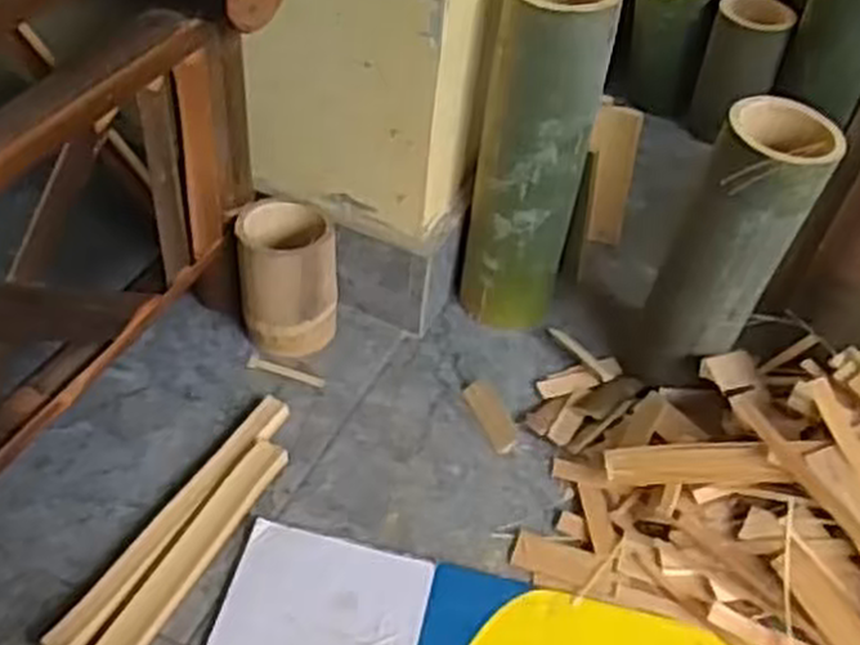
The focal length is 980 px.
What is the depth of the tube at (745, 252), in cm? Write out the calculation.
Endpoints: (805, 104), (648, 377)
True size ≈ 25.8 cm
Size in the image = √((805 - 648)² + (377 - 104)²) = 315 px
Distance from the camera = focal length · true size / size in the image = 980 · 25.8 / 315 = 80.3 cm
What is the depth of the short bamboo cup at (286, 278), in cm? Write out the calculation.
Endpoints: (281, 198), (288, 359)
True size ≈ 14.5 cm
Size in the image = √((288 - 281)² + (359 - 198)²) = 161 px
Distance from the camera = focal length · true size / size in the image = 980 · 14.5 / 161 = 88.3 cm
